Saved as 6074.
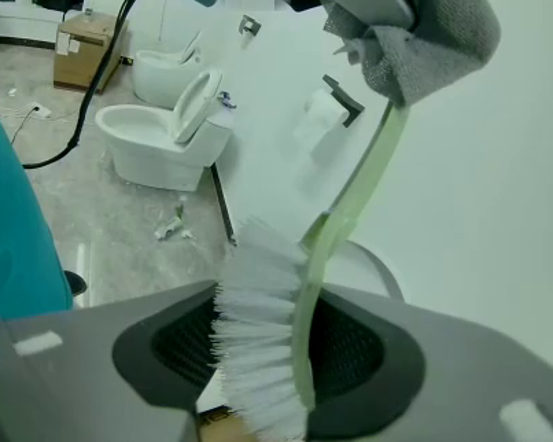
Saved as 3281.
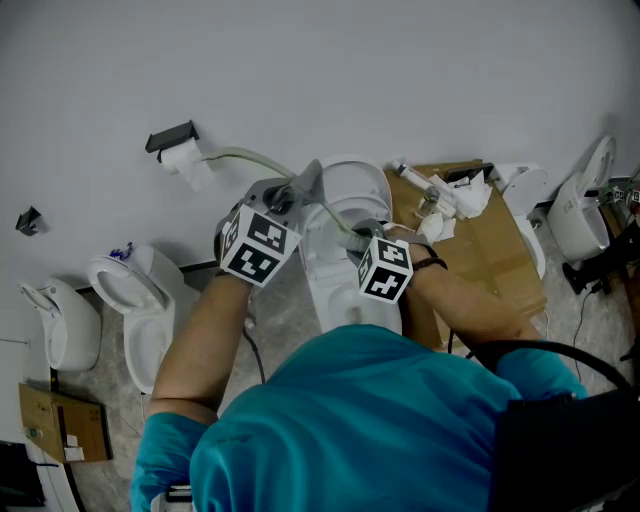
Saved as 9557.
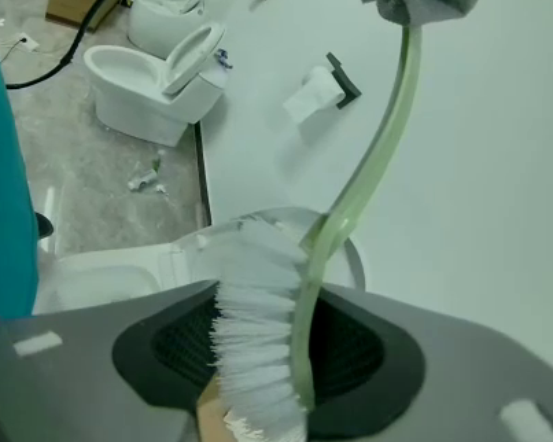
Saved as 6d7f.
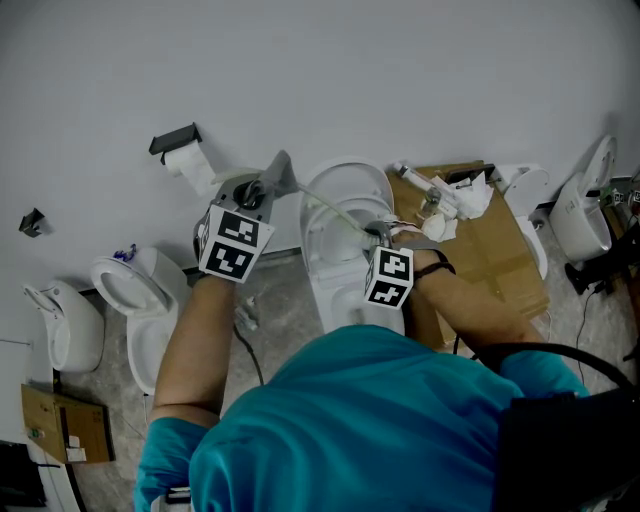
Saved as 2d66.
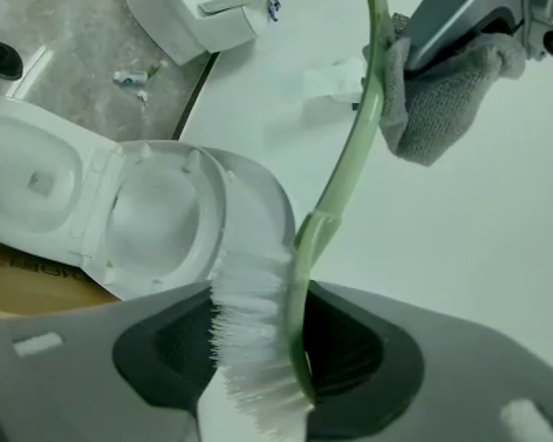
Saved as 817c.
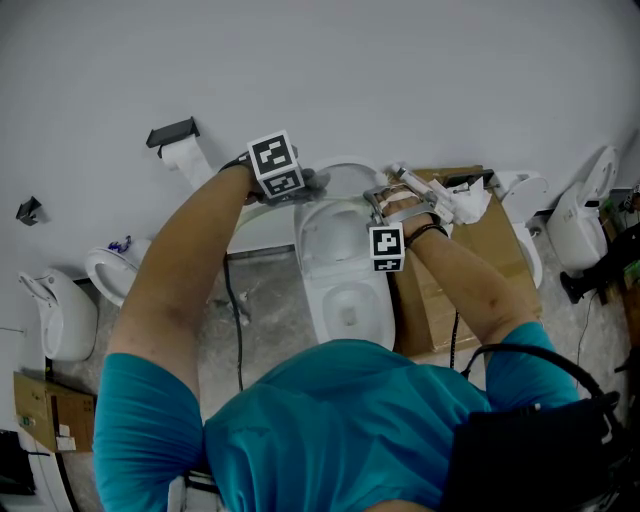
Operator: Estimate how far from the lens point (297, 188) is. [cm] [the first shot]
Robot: about 90.4 cm
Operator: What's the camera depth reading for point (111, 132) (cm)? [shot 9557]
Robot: about 93.6 cm
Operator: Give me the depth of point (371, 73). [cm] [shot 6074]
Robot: about 10.1 cm
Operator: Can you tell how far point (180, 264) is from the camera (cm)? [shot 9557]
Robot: about 62.4 cm
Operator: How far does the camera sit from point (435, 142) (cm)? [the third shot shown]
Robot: about 47.1 cm
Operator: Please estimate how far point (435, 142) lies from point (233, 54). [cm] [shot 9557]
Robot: about 134.2 cm
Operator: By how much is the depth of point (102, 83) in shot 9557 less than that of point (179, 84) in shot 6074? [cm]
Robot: 77.9 cm
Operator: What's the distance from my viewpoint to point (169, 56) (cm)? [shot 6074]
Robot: about 144.7 cm
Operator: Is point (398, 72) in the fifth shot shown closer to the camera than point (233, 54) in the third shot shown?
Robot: yep
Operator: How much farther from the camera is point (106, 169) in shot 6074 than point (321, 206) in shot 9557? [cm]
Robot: 30.0 cm
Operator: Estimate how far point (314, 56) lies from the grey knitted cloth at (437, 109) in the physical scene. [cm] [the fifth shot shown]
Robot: about 95.4 cm
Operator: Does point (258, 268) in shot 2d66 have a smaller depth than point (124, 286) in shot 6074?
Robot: yep
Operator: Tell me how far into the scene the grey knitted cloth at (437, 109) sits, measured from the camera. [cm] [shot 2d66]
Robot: about 8.6 cm
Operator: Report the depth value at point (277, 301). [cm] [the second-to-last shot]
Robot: about 9.7 cm
